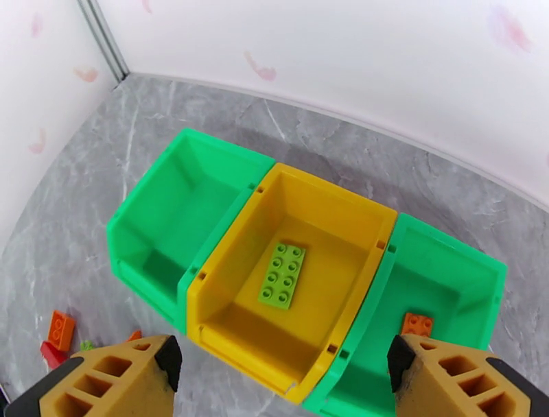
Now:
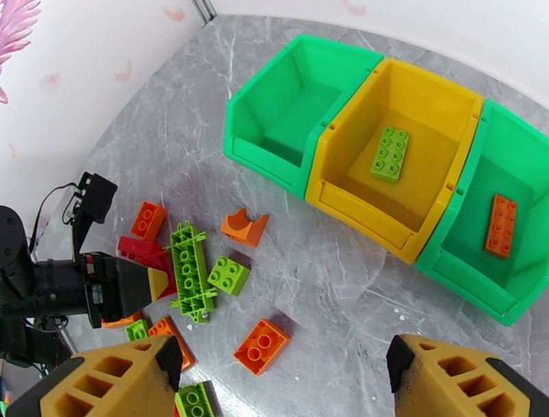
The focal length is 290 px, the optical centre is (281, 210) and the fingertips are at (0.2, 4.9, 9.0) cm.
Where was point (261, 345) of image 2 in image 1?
out of view
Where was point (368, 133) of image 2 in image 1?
[258, 249]
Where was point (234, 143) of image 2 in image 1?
[120, 267]
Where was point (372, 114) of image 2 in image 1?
[263, 228]
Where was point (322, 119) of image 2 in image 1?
[194, 261]
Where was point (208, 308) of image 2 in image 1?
out of view
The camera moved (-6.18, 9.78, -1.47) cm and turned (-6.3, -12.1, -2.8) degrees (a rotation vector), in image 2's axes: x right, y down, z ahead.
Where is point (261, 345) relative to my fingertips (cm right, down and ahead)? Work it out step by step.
Match in image 1: out of view, so can't triangulate
Estimated depth ≈ 24.5 cm
Right of the camera ≈ -1.8 cm
Down from the camera ≈ 12.4 cm
From the fingertips = (right, down, depth) - fingertips = (-1.8, 12.4, 24.5) - (0.2, 4.9, 9.0) = (-2.0, 7.5, 15.5) cm
Would closing now pinch that exact spot? no
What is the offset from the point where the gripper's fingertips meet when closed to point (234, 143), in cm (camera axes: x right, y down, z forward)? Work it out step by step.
Match in image 1: (120, 267)
Lens distortion: too large to triangulate
Estimated depth ≈ 32.0 cm
Right of the camera ≈ -5.3 cm
Down from the camera ≈ -7.6 cm
From the fingertips = (right, down, depth) - fingertips = (-5.3, -7.6, 32.0) - (0.2, 4.9, 9.0) = (-5.5, -12.5, 23.0) cm
Would closing now pinch that exact spot? no
